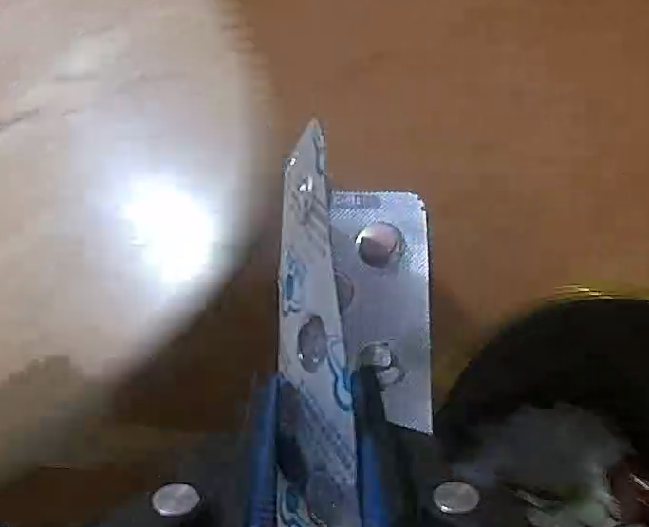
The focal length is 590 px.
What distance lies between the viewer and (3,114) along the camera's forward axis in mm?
243

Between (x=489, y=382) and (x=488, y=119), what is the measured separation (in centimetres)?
39.9

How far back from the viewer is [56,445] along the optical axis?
0.18 metres

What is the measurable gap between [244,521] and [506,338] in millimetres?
322

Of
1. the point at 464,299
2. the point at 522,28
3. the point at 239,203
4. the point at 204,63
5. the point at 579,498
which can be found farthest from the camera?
the point at 522,28

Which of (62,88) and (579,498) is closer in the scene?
(62,88)

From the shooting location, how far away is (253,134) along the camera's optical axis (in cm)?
20.3

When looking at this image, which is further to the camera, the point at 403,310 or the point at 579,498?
the point at 579,498

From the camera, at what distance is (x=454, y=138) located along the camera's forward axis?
708mm

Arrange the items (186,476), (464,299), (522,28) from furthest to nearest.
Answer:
(522,28)
(464,299)
(186,476)

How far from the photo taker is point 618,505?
17.25 inches

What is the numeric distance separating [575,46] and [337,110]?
35.7cm

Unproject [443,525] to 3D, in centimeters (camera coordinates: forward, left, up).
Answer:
(7.4, -1.7, -3.7)

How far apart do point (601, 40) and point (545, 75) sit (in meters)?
0.12

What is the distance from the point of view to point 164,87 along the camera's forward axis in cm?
22.4

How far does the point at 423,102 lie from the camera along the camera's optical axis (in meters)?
0.74

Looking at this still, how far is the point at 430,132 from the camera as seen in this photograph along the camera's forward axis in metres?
0.72

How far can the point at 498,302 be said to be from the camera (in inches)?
24.07

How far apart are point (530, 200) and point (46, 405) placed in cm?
59.7

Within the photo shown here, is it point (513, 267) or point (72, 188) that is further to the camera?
point (513, 267)

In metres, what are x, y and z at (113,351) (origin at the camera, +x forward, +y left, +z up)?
(0.178, 0.068, -0.029)

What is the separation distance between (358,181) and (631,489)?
467 millimetres

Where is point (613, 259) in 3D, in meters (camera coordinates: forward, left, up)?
(0.602, -0.327, 0.003)
